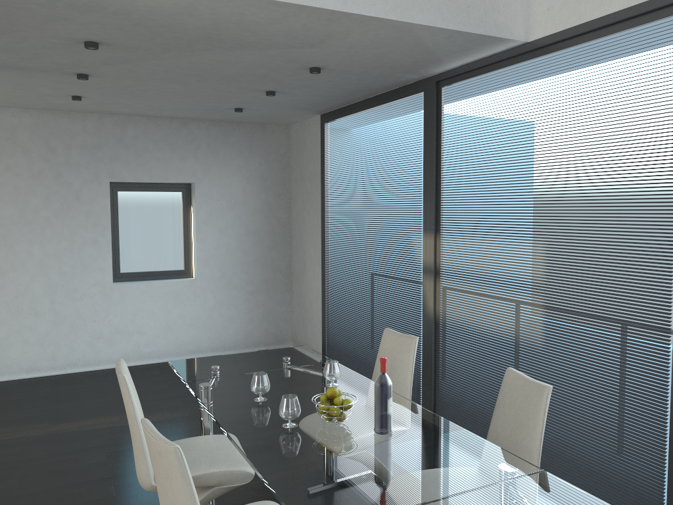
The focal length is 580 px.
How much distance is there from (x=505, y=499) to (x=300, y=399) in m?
1.26

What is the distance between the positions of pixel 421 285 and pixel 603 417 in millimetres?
1802

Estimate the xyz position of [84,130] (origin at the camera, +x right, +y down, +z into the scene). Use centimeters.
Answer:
(-260, -126, 602)

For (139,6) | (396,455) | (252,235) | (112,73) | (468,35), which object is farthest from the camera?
(252,235)

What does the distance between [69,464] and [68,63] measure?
2.72m

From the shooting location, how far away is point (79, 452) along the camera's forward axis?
13.4 ft

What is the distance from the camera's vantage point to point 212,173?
664cm

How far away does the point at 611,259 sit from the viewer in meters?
3.07

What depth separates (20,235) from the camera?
229 inches

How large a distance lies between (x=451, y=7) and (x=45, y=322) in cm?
499

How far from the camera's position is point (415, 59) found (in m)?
3.94

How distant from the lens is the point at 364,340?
218 inches

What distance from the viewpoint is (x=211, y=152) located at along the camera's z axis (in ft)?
21.7

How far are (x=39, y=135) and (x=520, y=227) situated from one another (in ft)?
15.7

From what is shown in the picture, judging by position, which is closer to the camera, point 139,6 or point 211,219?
point 139,6

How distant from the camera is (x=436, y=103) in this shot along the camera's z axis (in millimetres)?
4409

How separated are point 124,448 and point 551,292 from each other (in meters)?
3.10

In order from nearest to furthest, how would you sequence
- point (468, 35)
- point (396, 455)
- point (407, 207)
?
point (396, 455), point (468, 35), point (407, 207)

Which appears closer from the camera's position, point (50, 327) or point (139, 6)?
point (139, 6)

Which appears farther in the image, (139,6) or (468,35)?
(468,35)

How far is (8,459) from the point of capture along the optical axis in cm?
399

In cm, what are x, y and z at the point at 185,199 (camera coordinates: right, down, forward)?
(-175, -61, 672)

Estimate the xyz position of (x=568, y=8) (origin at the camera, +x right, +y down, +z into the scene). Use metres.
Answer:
(1.30, -1.37, 3.26)
